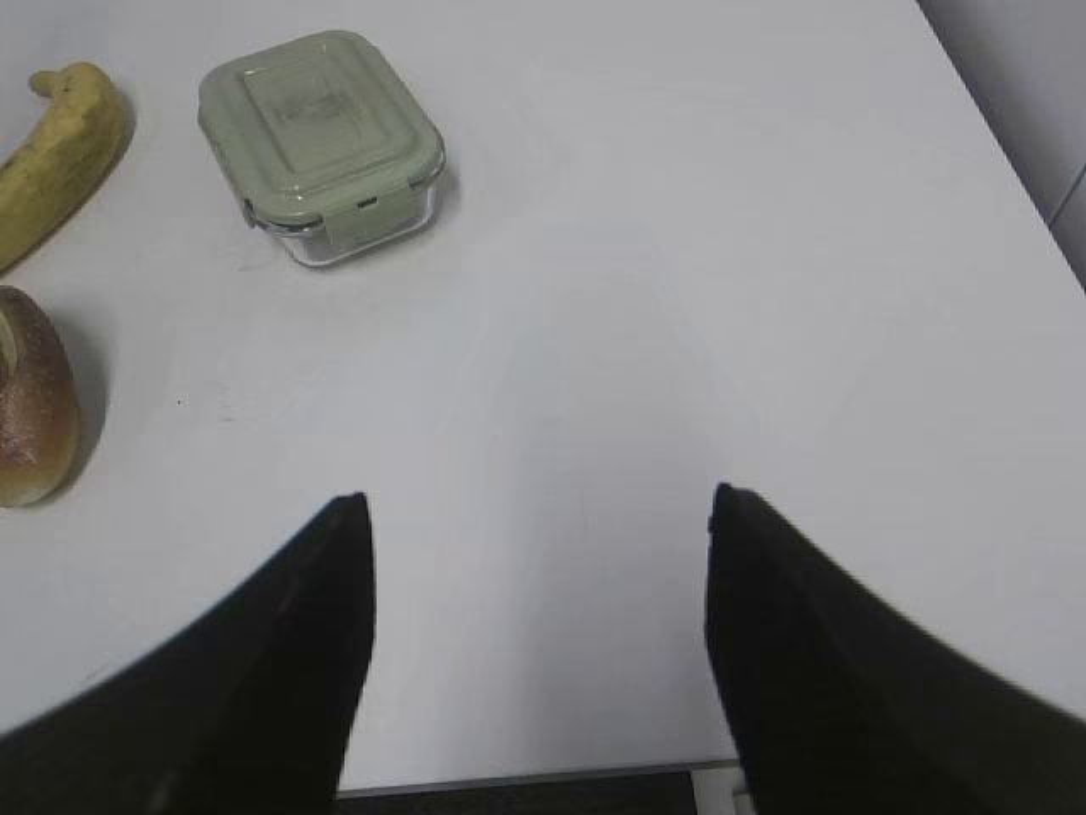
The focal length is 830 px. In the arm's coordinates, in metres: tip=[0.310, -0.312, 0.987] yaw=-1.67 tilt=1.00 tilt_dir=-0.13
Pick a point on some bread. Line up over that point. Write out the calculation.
Bread: pixel (39, 408)
Going straight down, the gripper lands at: (500, 781)
Gap right in the picture ≈ -0.205 m
Gap up in the picture ≈ 0.149 m
Picture right, in the arm's axes = (cos(yaw), sin(yaw)) = (cos(-1.67), sin(-1.67)) = (-0.099, -0.995)
Picture up, in the arm's axes = (-sin(yaw), cos(yaw)) = (0.995, -0.099)
Move = gap right * picture right + gap up * picture up = -0.205 * (-0.099, -0.995) + 0.149 * (0.995, -0.099) = (0.169, 0.189) m
Target = tip + move = (0.310, -0.312) + (0.169, 0.189) = (0.479, -0.123) m
Length of the move = sqrt(0.169^2 + 0.189^2) = 0.254 m
Lined up before the move (within 0.02 m)? 0.254 >= 0.02, so no
